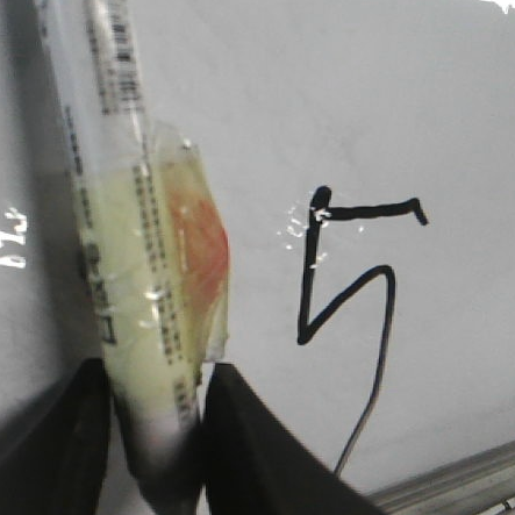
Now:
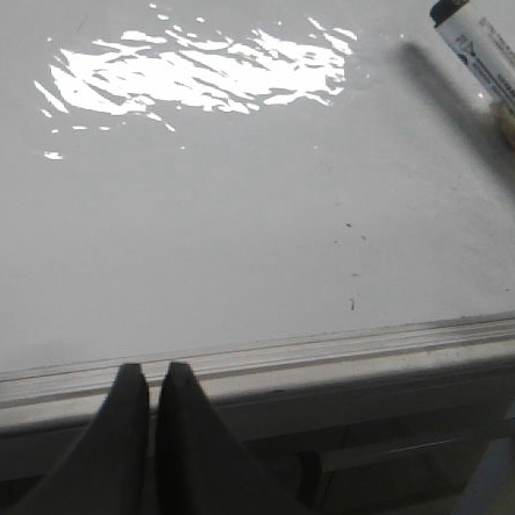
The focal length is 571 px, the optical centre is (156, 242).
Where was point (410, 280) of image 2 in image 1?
out of view
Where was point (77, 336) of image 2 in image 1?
out of view
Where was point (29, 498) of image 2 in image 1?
on the gripper
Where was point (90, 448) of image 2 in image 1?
on the gripper
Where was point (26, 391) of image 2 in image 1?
out of view
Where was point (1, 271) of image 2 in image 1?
out of view
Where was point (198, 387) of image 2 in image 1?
on the gripper
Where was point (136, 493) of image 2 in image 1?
on the gripper
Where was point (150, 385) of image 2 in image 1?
on the gripper
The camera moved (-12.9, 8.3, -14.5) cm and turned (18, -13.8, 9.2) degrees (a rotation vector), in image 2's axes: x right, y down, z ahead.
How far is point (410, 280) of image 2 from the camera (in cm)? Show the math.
Match in image 1: out of view, so can't triangulate
Depth ≈ 21.9 cm
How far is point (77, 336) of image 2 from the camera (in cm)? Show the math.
Match in image 1: out of view, so can't triangulate
Depth ≈ 18.7 cm
